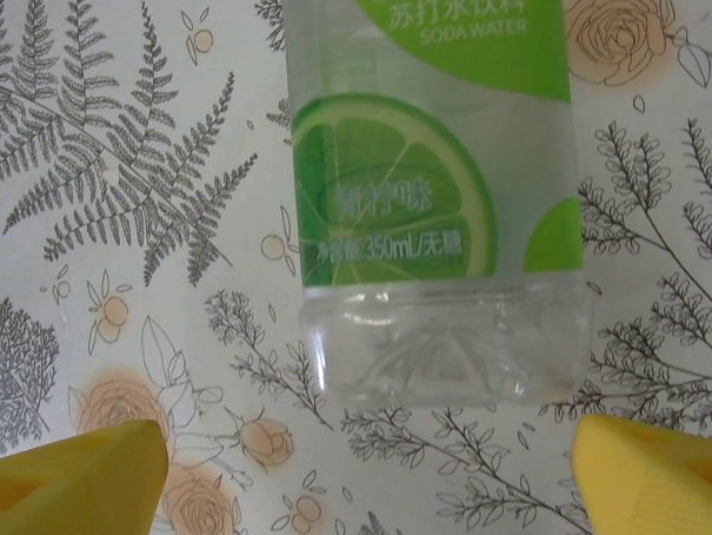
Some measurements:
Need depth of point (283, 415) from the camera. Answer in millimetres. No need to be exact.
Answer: It's about 153 millimeters away.
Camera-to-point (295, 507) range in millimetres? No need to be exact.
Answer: Point (295, 507) sits about 154 millimeters away.
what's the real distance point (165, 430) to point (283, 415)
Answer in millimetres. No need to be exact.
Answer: I'd say 47 millimeters.
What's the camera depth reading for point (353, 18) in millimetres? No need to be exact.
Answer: Depth: 84 millimeters.
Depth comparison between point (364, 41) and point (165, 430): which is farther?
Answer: I think point (165, 430).
